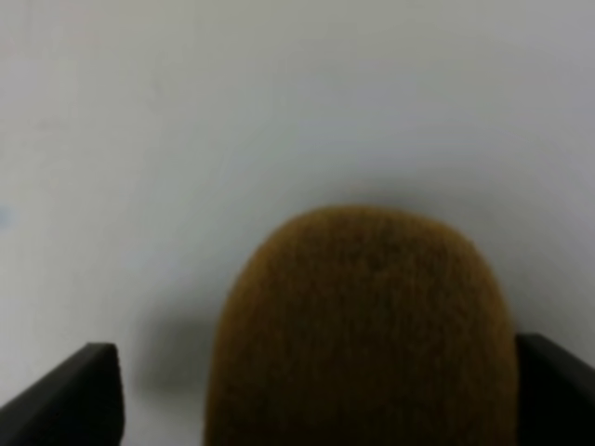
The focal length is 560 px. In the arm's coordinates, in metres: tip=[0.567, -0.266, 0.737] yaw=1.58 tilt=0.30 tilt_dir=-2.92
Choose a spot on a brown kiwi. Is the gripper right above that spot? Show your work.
Brown kiwi: pixel (363, 324)
Going straight down, the gripper lands at: (318, 371)
Error right in the picture ≈ 0.008 m
Error up in the picture ≈ 0.018 m
Picture right, in the arm's axes = (cos(yaw), sin(yaw)) = (cos(1.58), sin(1.58)) = (-0.009, 1.000)
Picture up, in the arm's axes = (-sin(yaw), cos(yaw)) = (-1.000, -0.009)
Move = error right · picture right + error up · picture up = 0.008 · (-0.009, 1.000) + 0.018 · (-1.000, -0.009) = (-0.018, 0.008) m
Target = tip + move = (0.567, -0.266) + (-0.018, 0.008) = (0.549, -0.258) m
Distance to move = √((-0.018)² + 0.008²) = 0.01970 m
Lined up (within 0.02 m)? 0.01970 < 0.02, so yes
